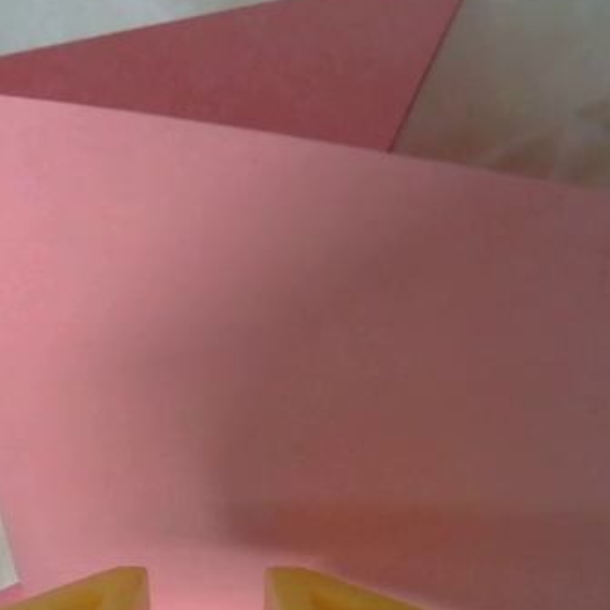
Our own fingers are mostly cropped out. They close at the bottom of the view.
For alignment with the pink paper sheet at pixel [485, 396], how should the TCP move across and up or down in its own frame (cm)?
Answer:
right: 3.6, then up: 2.4
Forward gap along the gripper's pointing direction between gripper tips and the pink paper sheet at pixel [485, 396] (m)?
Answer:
0.012
